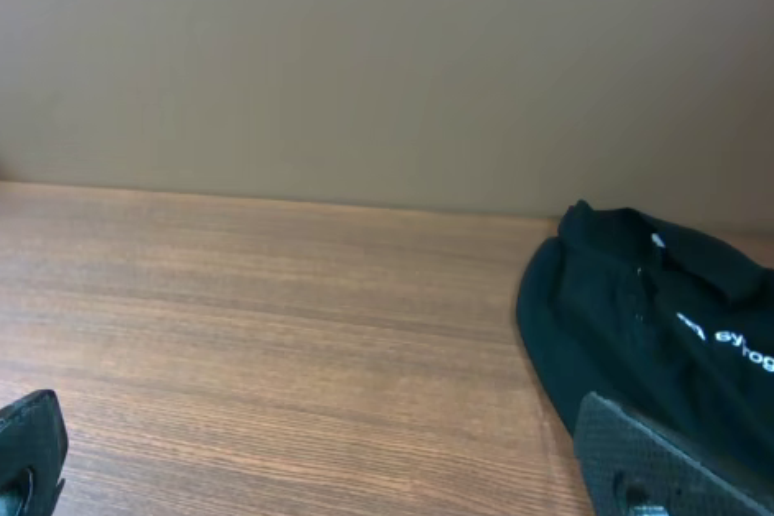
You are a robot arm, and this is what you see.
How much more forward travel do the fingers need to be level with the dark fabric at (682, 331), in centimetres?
The dark fabric at (682, 331) is 26 cm ahead.
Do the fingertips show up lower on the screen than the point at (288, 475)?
No.
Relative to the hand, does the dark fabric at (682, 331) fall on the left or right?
Right for the dark fabric at (682, 331).
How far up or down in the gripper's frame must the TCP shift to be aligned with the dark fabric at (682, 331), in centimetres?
It's 17 cm down in the gripper's frame.
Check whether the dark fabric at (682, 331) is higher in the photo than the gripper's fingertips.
Yes.
